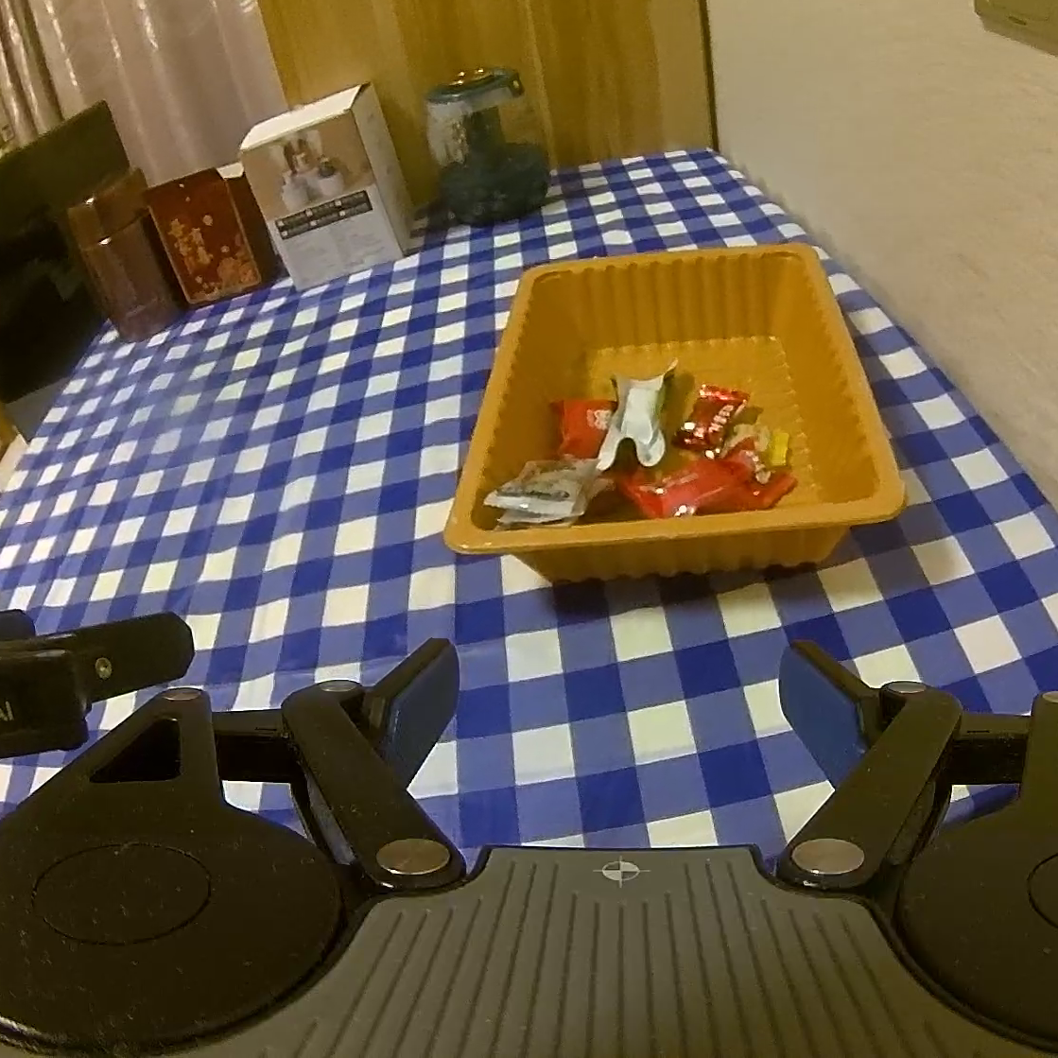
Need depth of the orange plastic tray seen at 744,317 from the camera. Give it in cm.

Roughly 50.3 cm.

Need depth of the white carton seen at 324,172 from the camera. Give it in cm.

Roughly 62.8 cm.

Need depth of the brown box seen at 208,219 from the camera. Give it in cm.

Roughly 65.7 cm.

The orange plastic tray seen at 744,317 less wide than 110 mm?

No.

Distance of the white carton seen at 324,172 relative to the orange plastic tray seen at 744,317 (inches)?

Roughly 17.9 in.

